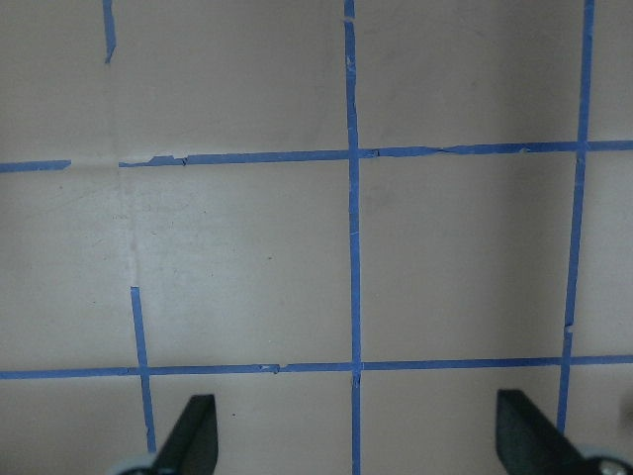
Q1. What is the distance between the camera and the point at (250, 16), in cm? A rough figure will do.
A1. 46 cm

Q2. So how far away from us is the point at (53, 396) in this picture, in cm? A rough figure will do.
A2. 54 cm

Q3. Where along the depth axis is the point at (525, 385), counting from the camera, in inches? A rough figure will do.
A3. 21 in

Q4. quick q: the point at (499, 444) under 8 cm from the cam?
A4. nope

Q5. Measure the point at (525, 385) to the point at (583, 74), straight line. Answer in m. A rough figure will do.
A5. 0.34 m

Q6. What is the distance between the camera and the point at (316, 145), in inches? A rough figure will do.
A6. 19 in

